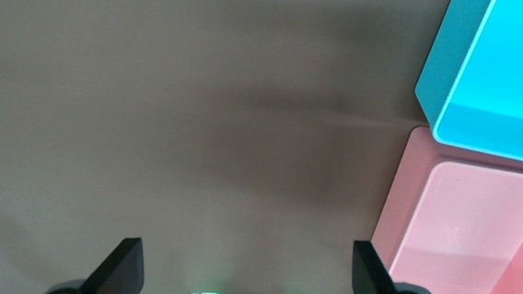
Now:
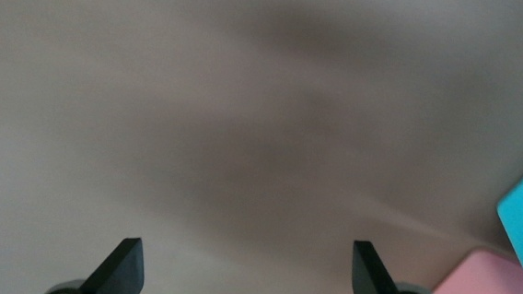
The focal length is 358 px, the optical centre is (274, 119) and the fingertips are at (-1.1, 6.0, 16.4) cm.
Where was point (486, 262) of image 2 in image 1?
[419, 133]
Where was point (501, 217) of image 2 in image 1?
[418, 99]
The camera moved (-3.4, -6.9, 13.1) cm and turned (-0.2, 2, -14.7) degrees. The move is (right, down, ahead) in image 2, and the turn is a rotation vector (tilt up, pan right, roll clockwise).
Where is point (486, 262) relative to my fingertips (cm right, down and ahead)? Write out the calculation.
Same point in image 1: (419, 133)
Lens distortion: small
Without the rotation = (419, 133) rotated by (0.2, -2, 14.7) degrees = (397, 166)
Shift in y = 166 - 262 = -96 px
Pixels from centre = 166 - 119 = 47 px
Depth = (focal length * move down - pixels from centre * move ahead) / shift = (358 * (-6.9) - 47 * 13.1) / (-96) = (-2470.2 - 615.7) / (-96) = -3085.9 / (-96) = 32.1 cm
Right of the camera: about 19.2 cm
Down from the camera: about 13.0 cm
Offset = (right, down, depth) - fingertips = (19.2, 13.0, 32.1) - (-1.1, 6.0, 16.4) = (20.3, 7.0, 15.7) cm
Would the fingertips close on that exact spot? no
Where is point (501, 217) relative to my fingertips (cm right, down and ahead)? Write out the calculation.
Same point in image 1: (418, 99)
Lens distortion: small
Without the rotation = (418, 99) rotated by (0.2, -2, 14.7) degrees = (404, 133)
Shift in x = 404 - 501 = -97 px
Pixels from centre = 404 - 274 = 130 px
Depth = (focal length * move right - pixels from centre * move ahead) / shift = (358 * (-3.4) - 130 * 13.1) / (-97) = (-1217.2 - 1703) / (-97) = -2920.2 / (-97) = 30.1 cm
Right of the camera: about 19.3 cm
Down from the camera: about 8.3 cm
Offset = (right, down, depth) - fingertips = (19.3, 8.3, 30.1) - (-1.1, 6.0, 16.4) = (20.4, 2.3, 13.7) cm
Would the fingertips close on that exact spot? no
